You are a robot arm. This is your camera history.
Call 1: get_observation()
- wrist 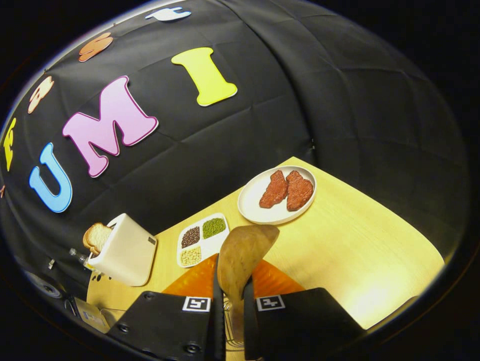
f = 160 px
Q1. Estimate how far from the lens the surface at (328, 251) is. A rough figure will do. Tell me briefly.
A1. Roughly 22 centimeters.

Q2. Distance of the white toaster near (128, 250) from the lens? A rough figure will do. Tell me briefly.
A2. Approximately 32 centimeters.

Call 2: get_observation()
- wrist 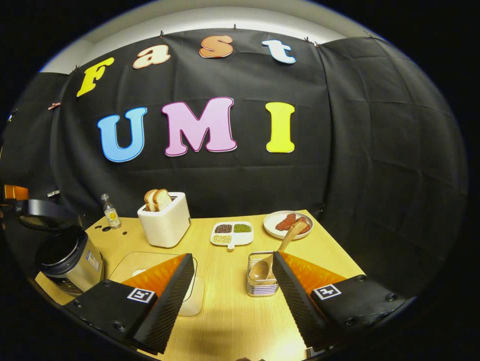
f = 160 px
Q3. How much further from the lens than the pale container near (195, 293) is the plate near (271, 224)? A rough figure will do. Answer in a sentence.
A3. The gap is 35 centimeters.

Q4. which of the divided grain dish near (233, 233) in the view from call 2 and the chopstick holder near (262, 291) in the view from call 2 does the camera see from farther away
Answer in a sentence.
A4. The farther one is the divided grain dish.

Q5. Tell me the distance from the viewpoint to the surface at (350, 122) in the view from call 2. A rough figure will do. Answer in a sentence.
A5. The depth is 72 centimeters.

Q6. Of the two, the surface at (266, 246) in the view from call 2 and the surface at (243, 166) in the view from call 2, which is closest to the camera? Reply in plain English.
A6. Going with the surface at (266, 246) in the view from call 2.

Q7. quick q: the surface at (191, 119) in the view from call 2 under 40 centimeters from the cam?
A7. Nope.

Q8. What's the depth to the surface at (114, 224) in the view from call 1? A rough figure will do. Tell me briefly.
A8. Approximately 35 centimeters.

